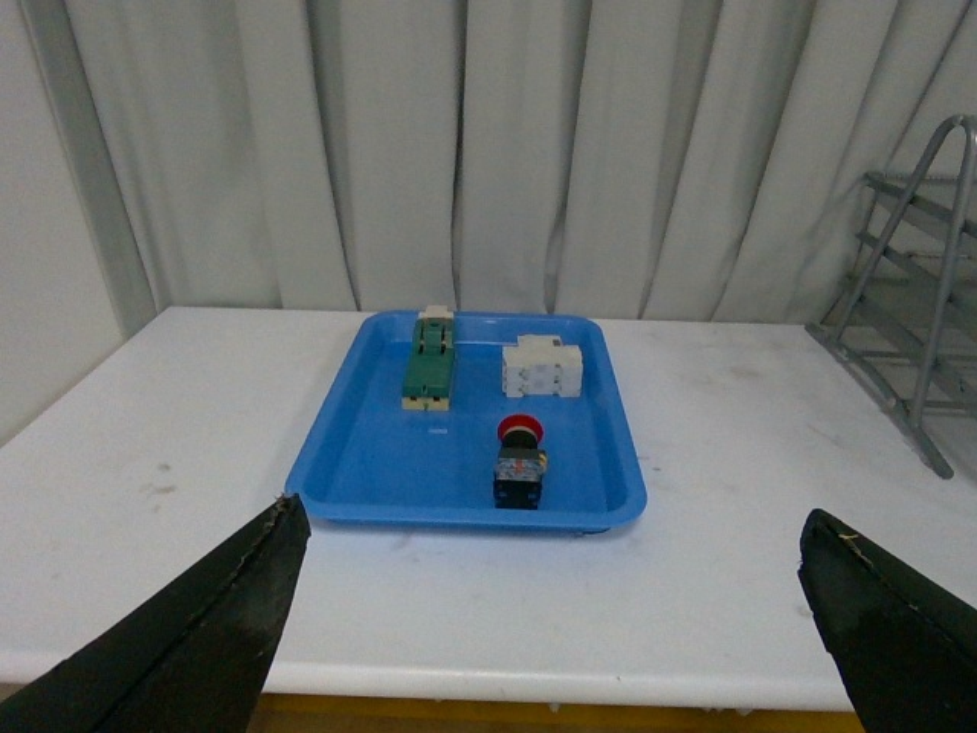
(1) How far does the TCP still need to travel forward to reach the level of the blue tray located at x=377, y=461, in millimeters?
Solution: Estimated 333 millimeters.
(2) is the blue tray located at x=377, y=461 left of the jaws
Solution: Yes
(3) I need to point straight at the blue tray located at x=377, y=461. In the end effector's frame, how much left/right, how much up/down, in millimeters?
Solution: Go 101 millimeters to the left and 252 millimeters down.
